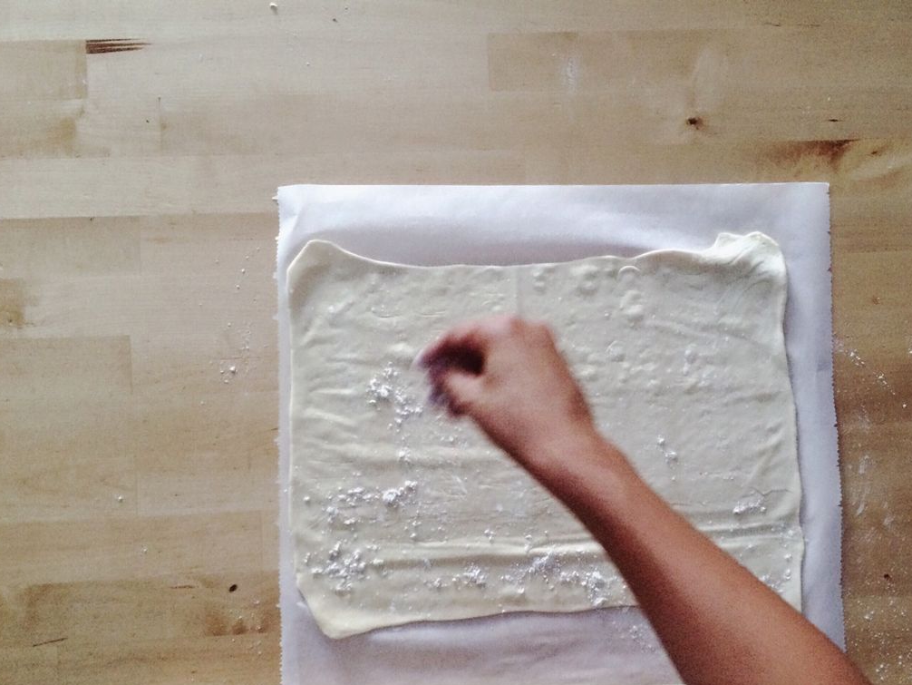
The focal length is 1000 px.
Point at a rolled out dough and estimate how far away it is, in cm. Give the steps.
Pixel: (465, 494)
Opposite edges: (291, 474), (789, 380)
Span in the image = sqrt((789 - 291)**2 + (474 - 380)**2) = 507 px
Physical span ~ 26.7 cm
Distance = focal length * physical span / span in the image = 1000 * 26.7 / 507 = 52.7 cm
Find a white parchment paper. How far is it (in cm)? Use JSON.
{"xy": [564, 239], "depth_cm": 53.9}
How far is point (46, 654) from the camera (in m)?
0.52
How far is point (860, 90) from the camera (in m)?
0.55
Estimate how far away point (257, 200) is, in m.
0.53
